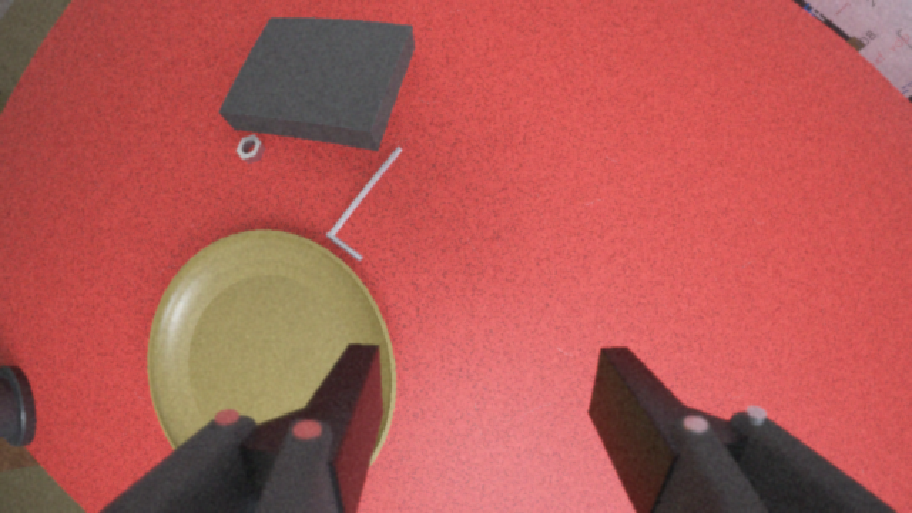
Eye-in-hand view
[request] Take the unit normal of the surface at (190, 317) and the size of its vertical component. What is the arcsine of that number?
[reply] Around 69 degrees
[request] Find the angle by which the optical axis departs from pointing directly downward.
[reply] Around 12 degrees
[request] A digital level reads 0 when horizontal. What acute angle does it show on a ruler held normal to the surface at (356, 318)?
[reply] Around 66 degrees
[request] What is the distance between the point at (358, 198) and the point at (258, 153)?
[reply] Around 0.09 m
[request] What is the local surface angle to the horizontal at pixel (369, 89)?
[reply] Around 0 degrees
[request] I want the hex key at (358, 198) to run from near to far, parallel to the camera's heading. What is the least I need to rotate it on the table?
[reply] Around 31 degrees
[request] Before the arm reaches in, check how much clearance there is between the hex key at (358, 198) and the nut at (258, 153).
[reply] Around 0.09 m
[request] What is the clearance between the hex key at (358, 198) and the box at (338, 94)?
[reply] Around 0.01 m
